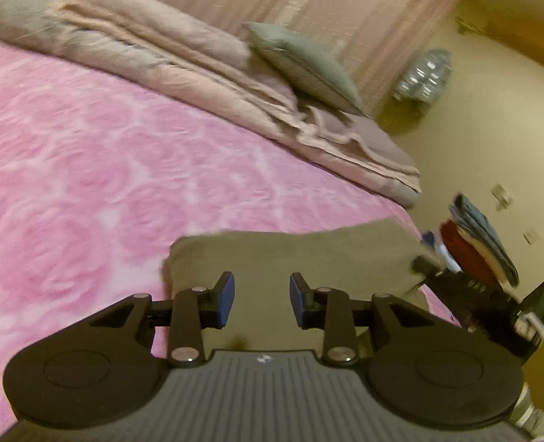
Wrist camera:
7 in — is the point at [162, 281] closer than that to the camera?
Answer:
no
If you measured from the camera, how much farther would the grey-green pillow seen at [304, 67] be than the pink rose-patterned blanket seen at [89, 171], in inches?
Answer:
14.5
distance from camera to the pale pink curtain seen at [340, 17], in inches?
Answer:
57.3
